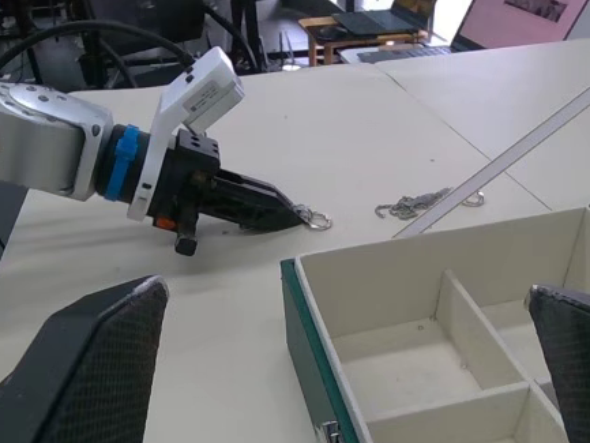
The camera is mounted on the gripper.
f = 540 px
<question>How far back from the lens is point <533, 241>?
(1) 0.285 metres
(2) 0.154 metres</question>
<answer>1</answer>
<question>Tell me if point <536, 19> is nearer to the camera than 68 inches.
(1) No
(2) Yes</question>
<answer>2</answer>
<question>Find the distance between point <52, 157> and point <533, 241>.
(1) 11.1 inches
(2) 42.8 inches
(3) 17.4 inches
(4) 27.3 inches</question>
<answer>1</answer>
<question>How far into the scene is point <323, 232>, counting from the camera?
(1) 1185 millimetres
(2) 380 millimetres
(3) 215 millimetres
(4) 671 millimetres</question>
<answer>2</answer>
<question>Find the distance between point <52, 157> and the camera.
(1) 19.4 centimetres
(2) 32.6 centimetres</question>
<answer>2</answer>
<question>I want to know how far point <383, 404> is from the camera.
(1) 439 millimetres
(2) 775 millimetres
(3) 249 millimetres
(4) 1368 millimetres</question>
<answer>3</answer>
